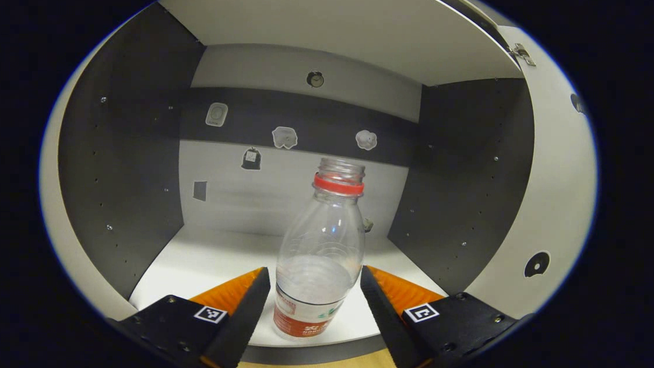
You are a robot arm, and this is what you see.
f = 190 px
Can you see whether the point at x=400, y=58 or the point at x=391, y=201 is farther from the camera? The point at x=391, y=201.
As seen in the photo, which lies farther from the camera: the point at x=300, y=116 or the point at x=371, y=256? The point at x=371, y=256.
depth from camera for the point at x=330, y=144 13.2in.
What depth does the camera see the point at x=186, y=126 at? 9.8in.
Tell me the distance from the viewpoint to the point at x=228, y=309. 2.8in.
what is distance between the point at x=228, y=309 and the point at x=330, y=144 12.5in.
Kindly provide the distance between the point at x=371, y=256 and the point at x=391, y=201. 5.9in.
